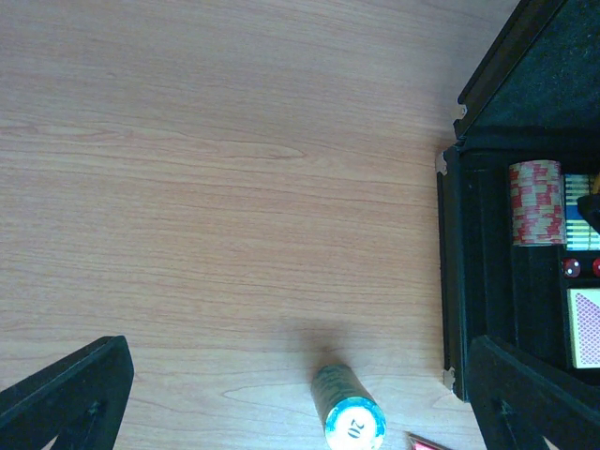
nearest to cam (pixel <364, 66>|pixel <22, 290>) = Pixel <22, 290>
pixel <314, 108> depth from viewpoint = 32.7 centimeters
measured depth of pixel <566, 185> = 30.8 centimeters
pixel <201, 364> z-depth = 29.1 centimeters
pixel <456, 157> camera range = 29.8 centimeters
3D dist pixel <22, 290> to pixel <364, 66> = 34.5 centimeters
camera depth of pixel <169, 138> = 31.0 centimeters
